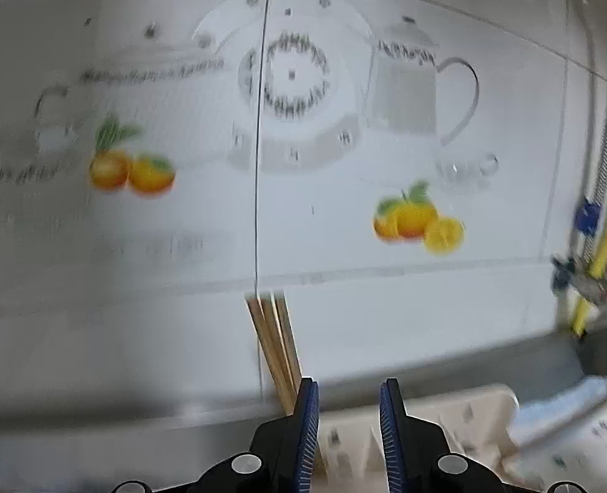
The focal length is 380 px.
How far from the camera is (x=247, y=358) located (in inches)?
12.94

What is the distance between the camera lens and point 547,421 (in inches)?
16.34

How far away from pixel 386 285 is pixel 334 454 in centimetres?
15.9

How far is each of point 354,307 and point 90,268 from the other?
0.754 feet

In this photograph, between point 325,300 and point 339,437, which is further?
point 325,300

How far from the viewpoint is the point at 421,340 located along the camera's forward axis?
1.248ft

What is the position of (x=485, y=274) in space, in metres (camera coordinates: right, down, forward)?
(0.194, 0.027, 0.380)

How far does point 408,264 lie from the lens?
34.6 cm

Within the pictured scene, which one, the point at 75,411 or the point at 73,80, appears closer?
the point at 73,80

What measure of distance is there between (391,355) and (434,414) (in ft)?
0.317

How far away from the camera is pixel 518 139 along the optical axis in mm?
339

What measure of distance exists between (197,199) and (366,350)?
215 mm

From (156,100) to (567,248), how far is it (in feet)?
1.572

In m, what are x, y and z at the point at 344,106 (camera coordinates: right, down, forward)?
(0.030, -0.110, 0.285)

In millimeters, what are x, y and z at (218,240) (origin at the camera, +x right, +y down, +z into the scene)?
(-66, -5, 291)

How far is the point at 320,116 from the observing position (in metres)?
0.283

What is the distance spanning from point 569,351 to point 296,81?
0.507 metres

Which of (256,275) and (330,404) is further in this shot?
(330,404)

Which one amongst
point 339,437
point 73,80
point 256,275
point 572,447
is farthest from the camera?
point 572,447

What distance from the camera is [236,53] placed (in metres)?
0.251

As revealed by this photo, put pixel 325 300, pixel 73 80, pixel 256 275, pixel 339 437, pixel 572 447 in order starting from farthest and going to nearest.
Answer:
pixel 572 447
pixel 325 300
pixel 256 275
pixel 339 437
pixel 73 80

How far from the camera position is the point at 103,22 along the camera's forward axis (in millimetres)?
215

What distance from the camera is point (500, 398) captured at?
287 mm
